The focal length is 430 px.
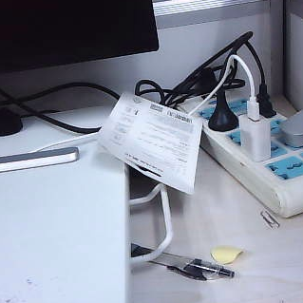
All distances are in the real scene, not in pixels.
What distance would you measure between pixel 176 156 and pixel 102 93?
226 millimetres

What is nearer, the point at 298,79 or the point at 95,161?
the point at 95,161

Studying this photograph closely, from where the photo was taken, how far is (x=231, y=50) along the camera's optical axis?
0.609 meters

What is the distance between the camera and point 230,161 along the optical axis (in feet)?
1.512

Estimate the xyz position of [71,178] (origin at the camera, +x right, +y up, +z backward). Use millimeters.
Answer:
(-74, -25, -406)

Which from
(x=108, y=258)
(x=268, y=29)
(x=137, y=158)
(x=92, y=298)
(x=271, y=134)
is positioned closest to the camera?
(x=92, y=298)

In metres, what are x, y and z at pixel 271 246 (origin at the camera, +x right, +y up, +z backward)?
(0.103, -0.082, -0.366)

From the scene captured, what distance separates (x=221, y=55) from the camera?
623mm

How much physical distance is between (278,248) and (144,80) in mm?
339

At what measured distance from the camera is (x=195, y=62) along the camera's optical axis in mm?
631

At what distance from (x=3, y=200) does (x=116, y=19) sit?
20.3 centimetres

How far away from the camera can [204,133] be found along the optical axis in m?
0.510

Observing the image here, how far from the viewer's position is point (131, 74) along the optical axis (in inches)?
24.78

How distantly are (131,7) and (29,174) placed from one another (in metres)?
0.190

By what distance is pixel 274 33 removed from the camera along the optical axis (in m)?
0.610

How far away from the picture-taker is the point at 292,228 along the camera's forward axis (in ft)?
1.254

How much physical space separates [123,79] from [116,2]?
21.0cm

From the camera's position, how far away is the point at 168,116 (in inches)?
19.76

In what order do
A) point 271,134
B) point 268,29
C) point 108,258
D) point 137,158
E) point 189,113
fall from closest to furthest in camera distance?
point 108,258 → point 137,158 → point 271,134 → point 189,113 → point 268,29

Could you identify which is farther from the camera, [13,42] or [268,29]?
[268,29]

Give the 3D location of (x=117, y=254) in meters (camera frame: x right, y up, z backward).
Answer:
(-0.023, -0.071, -0.297)
